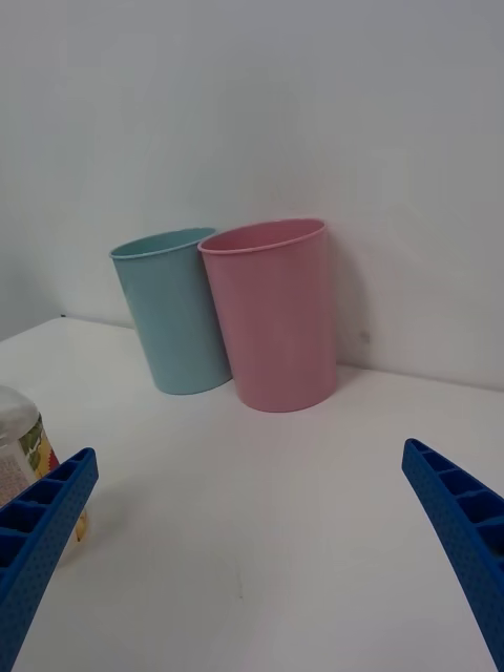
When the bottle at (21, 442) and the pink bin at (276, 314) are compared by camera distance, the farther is the pink bin.
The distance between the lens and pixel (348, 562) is 338 mm.
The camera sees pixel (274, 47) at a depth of 492 mm.
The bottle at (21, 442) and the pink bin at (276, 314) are 294 mm apart.
